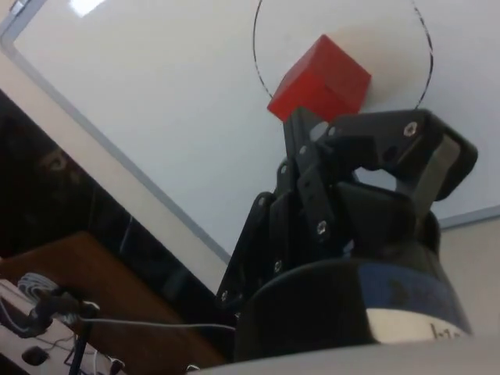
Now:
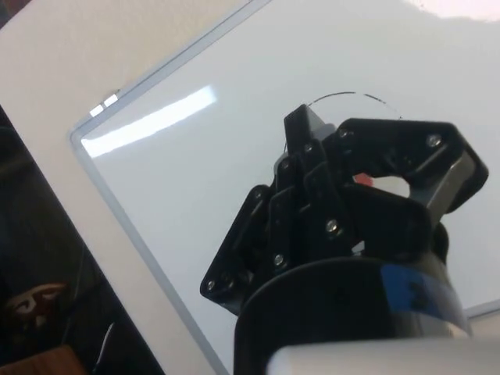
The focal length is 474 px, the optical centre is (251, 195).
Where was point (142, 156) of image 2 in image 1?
[88, 58]
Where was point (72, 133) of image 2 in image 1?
[1, 38]
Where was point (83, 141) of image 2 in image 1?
[15, 43]
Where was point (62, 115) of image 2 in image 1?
out of view
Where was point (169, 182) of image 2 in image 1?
[128, 86]
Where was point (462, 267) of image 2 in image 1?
[484, 166]
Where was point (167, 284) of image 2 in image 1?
[157, 190]
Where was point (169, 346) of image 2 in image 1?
[175, 240]
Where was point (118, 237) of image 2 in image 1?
[92, 145]
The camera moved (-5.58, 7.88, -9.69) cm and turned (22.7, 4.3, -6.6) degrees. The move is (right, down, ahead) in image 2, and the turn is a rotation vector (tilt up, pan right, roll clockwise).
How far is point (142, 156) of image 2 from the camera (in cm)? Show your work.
Match in image 1: (88, 58)
Lens distortion: small
Corrected for the turn = (88, 58) rotated by (-22.7, -4.3, 6.6) degrees = (60, 229)
Disparity in x = 60 - 142 = -82 px
Pixels from centre = 60 - 251 = -191 px
Depth = (focal length * move right - pixels from centre * move ahead) / disparity = (474 * (-5.58) - (-191) * (-9.69)) / (-82) = (-2644.92 - 1850.79) / (-82) = -4495.71 / (-82) = 54.8 cm
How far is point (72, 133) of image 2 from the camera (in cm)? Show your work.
Match in image 1: (1, 38)
Lens distortion: small
Corrected for the turn = (1, 38) rotated by (-22.7, -4.3, 6.6) degrees = (-21, 200)
Disparity in x = -21 - 72 = -93 px
Pixels from centre = -21 - 251 = -272 px
Depth = (focal length * move right - pixels from centre * move ahead) / disparity = (474 * (-5.58) - (-272) * (-9.69)) / (-93) = (-2644.92 - 2635.68) / (-93) = -5280.6 / (-93) = 56.8 cm
